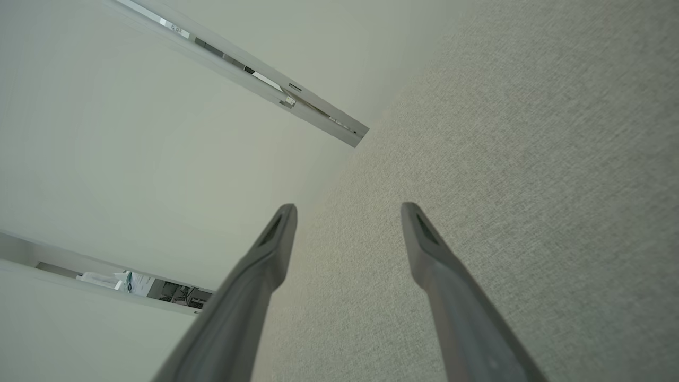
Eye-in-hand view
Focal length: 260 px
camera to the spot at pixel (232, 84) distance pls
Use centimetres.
68.5 cm.
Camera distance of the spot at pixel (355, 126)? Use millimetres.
773 mm.
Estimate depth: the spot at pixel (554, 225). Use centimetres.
14.3 cm.
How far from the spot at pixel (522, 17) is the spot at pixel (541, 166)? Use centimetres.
15.8 cm.
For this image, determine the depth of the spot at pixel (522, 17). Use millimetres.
225 mm.
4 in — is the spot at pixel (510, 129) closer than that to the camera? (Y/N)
N.
